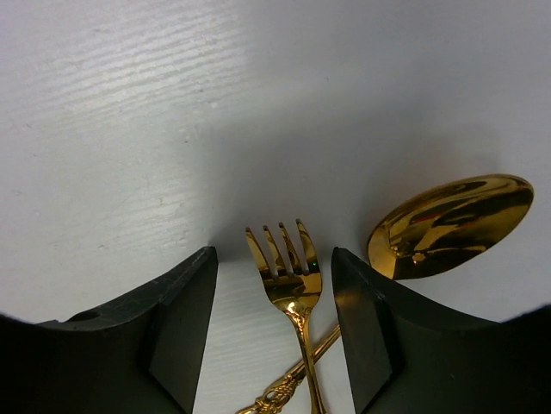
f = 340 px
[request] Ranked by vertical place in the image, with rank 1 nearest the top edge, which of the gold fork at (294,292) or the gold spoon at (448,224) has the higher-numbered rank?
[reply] The gold fork.
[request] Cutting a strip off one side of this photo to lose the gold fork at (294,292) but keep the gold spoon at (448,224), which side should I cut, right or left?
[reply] Left.
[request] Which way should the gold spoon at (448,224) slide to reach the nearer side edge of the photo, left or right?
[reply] Right.
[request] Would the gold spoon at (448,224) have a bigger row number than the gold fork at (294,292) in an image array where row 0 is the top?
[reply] No.
